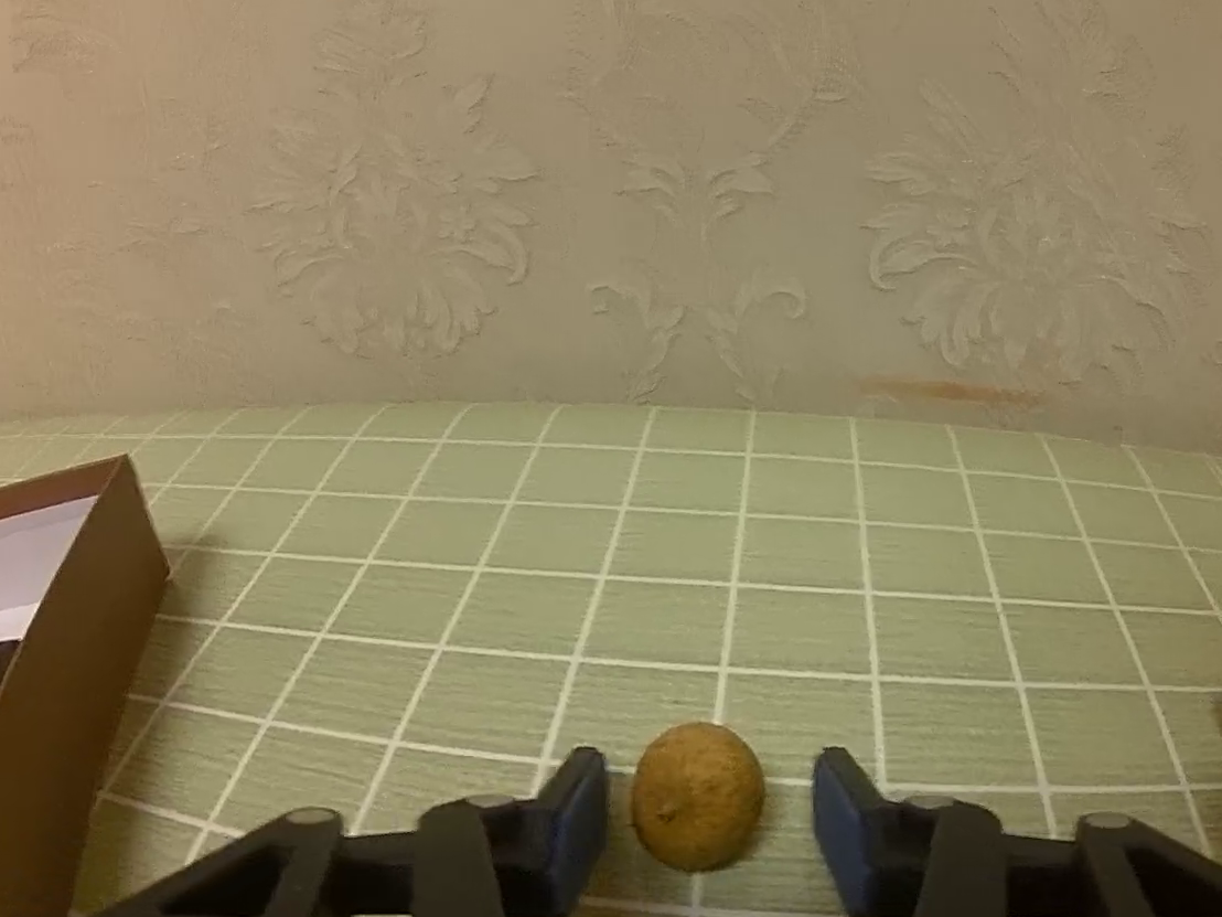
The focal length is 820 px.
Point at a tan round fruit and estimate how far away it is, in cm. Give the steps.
Position in the image: (697, 796)
Edge pixels: (679, 871), (716, 723)
Span in pixels = sqrt((716 - 679)^2 + (871 - 723)^2) = 153 px
Physical span ≈ 3.0 cm
Distance from the camera = focal length * physical span / span in pixels = 820 * 3.0 / 153 = 16.1 cm
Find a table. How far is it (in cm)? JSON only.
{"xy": [844, 542], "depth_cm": 24.9}
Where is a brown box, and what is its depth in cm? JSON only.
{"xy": [61, 685], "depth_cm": 15.0}
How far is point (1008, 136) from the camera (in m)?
0.267
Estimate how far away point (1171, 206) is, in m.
0.272
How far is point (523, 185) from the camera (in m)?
0.294
